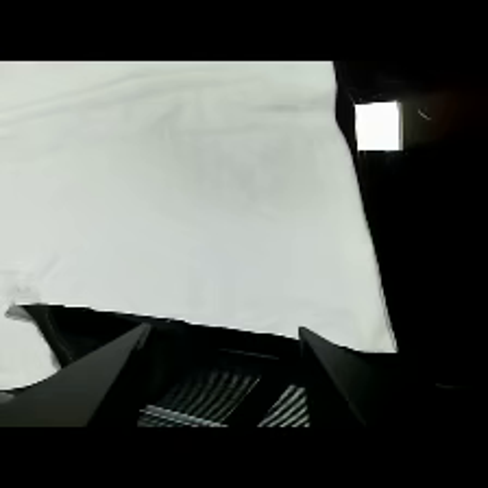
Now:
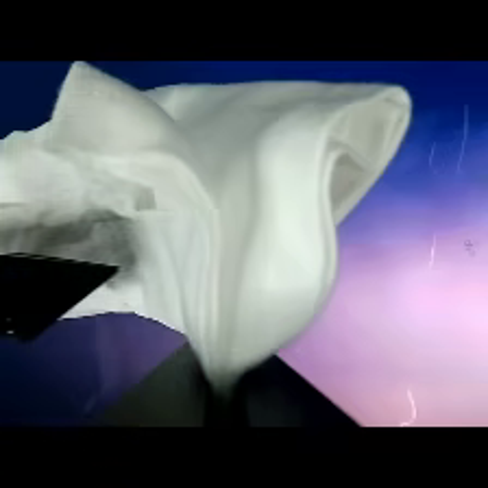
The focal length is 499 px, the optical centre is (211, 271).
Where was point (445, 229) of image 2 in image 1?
out of view
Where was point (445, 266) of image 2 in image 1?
out of view
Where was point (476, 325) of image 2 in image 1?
out of view
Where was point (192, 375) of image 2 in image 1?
on the gripper
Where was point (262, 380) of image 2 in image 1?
on the gripper
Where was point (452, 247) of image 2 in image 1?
out of view
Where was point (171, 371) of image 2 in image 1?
on the gripper
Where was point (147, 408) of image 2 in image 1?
on the gripper
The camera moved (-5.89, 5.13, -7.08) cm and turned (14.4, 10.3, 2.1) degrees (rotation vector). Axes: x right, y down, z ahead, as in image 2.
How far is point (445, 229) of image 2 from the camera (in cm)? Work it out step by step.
Same point in image 1: out of view, so can't triangulate
Estimated depth ≈ 33.9 cm
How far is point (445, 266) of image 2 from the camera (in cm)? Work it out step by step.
Same point in image 1: out of view, so can't triangulate
Estimated depth ≈ 34.4 cm
